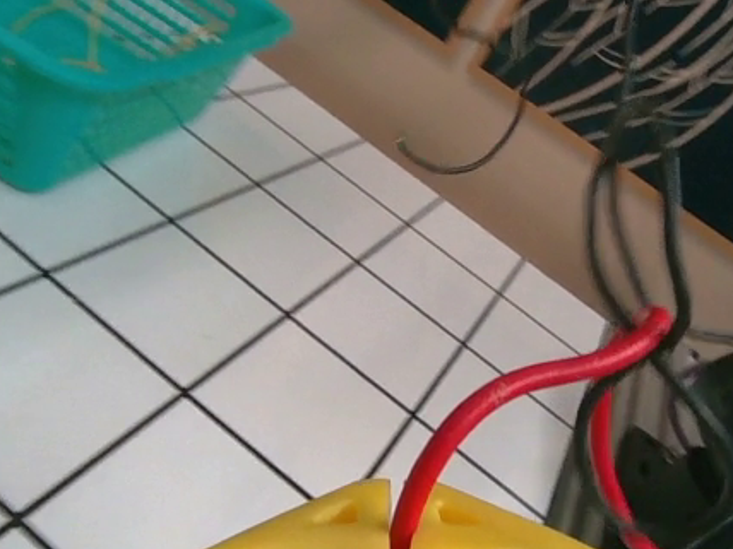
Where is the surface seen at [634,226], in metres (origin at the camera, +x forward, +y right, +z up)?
(0.669, 0.268, 0.048)

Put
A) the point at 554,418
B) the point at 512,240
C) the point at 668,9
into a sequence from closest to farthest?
the point at 554,418
the point at 668,9
the point at 512,240

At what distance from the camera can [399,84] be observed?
718 mm

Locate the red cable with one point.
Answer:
(523,378)

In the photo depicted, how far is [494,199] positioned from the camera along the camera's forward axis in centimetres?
71.7

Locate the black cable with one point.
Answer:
[593, 224]

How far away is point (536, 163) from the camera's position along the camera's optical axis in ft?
2.25

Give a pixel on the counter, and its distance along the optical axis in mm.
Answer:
(146, 370), 346 mm

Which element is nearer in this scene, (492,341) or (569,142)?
(492,341)

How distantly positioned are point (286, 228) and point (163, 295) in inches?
5.27

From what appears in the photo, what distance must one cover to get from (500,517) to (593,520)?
38.0 centimetres

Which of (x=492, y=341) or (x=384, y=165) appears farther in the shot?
(x=384, y=165)

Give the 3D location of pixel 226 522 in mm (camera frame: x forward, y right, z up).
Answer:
(304, -62, -111)

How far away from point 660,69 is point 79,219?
1.682 ft

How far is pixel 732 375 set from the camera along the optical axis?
14.47 inches

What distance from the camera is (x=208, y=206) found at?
0.47m

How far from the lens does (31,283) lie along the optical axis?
352 millimetres

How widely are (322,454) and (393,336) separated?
12.6 centimetres

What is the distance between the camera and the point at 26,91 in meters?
0.33

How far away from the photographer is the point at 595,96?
2.117ft
